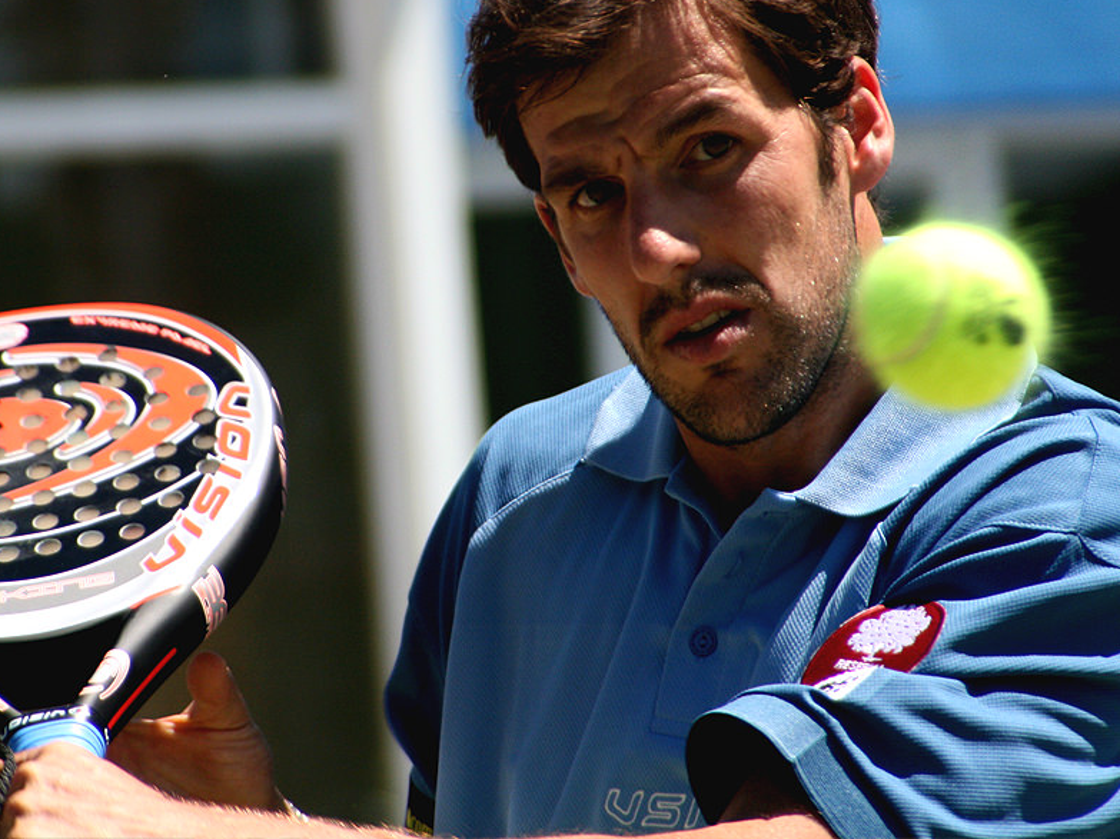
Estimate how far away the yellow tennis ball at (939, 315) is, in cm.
574.2
